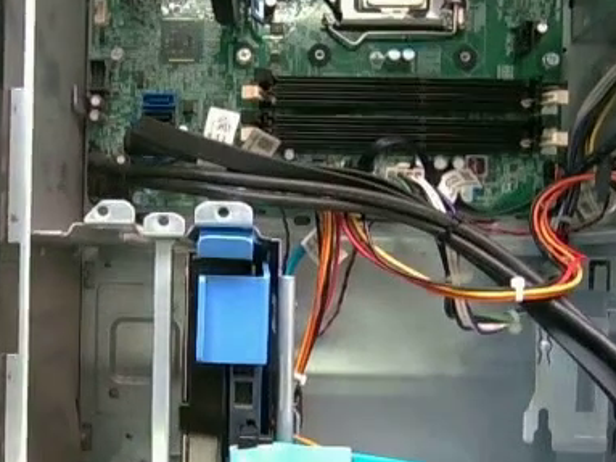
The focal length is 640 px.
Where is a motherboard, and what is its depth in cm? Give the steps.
Location: (293, 15)
Edge pixels: (90, 41), (566, 41)
Span in the image = 566 - 90 = 476 px
True span ≈ 24.7 cm
Distance from the camera = focal length * true span / span in the image = 640 * 24.7 / 476 = 33.2 cm
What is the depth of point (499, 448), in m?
0.341
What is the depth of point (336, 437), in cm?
34.3
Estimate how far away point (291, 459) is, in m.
0.180
